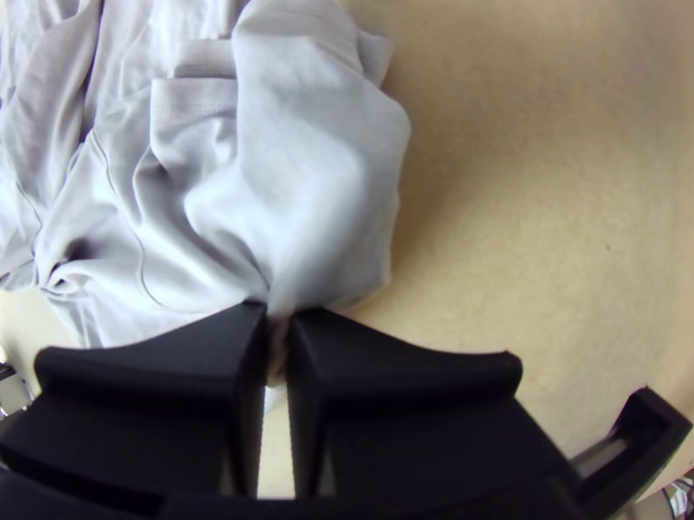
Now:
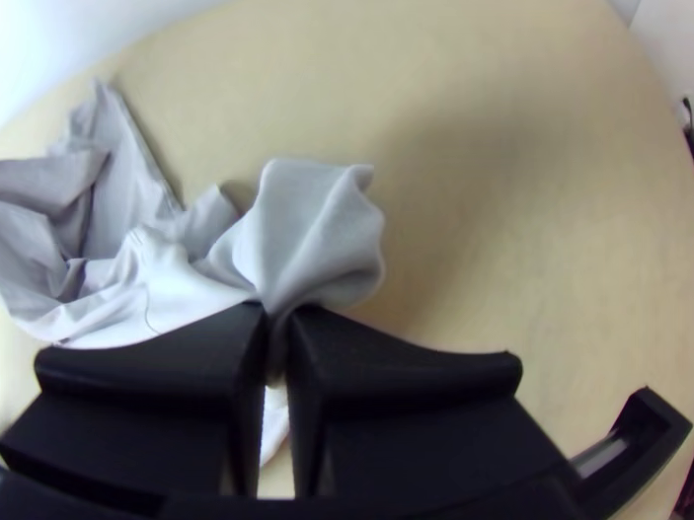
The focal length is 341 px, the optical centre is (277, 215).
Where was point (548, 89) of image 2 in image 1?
out of view
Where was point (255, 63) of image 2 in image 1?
out of view
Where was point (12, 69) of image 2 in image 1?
out of view
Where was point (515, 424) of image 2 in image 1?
on the gripper
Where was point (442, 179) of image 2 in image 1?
out of view
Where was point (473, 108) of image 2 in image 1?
out of view
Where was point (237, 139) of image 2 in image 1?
out of view
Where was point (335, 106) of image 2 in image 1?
out of view
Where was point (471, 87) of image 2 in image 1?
out of view
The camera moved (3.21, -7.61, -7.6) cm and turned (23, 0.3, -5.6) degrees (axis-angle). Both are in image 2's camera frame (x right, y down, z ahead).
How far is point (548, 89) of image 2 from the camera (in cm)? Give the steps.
In image 1: out of view, so can't triangulate
Depth by eye ≈ 20.0 cm
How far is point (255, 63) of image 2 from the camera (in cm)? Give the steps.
In image 1: out of view, so can't triangulate
Depth by eye ≈ 31.3 cm
